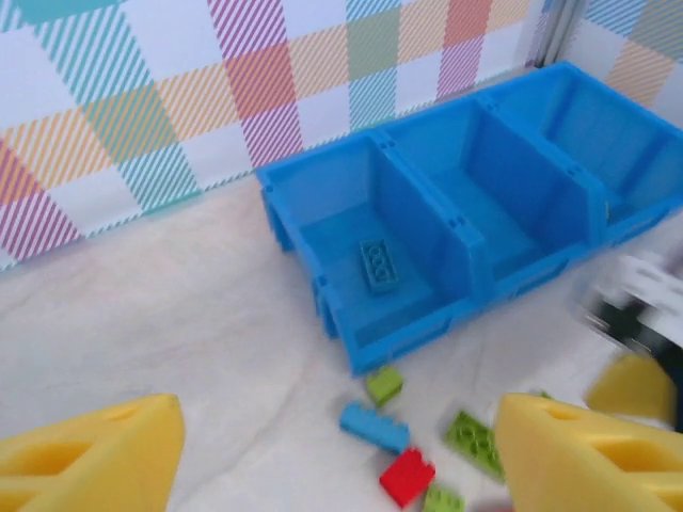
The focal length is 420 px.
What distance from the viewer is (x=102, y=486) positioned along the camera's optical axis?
63mm

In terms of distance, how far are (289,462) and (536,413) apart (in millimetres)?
365

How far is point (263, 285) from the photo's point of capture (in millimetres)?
512

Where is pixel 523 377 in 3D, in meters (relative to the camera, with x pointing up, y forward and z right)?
(-0.124, 0.430, 0.194)

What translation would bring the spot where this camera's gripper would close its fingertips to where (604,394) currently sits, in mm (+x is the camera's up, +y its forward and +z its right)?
(-57, 186, 180)

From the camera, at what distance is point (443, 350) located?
1.480ft

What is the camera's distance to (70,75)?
0.447m

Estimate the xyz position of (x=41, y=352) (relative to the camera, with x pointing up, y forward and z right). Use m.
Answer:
(-0.109, 0.473, -0.336)

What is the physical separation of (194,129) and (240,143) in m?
0.071

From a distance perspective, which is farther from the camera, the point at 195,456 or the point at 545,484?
the point at 195,456

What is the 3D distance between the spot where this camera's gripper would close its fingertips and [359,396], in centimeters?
35.2

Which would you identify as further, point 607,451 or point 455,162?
point 455,162

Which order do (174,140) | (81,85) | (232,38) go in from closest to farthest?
(81,85) < (232,38) < (174,140)

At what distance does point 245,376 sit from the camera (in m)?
0.446

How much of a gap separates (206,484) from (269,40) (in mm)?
508

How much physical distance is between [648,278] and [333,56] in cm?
51.1

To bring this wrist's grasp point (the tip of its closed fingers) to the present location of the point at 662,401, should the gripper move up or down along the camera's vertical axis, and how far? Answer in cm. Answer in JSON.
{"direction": "down", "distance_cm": 5.4}

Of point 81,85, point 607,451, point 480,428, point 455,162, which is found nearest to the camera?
point 607,451

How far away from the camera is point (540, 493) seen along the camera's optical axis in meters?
0.075

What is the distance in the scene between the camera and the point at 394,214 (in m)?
0.519

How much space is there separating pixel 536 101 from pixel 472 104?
0.125 meters

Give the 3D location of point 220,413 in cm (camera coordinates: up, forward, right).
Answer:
(-15.8, 42.3, -11.7)

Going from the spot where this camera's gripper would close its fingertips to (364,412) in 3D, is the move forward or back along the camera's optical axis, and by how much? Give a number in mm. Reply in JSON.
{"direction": "forward", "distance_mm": 294}

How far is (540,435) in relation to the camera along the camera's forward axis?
7.4cm

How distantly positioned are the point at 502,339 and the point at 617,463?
0.411m

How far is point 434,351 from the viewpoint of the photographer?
45.1 cm

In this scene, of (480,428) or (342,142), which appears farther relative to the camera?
(342,142)
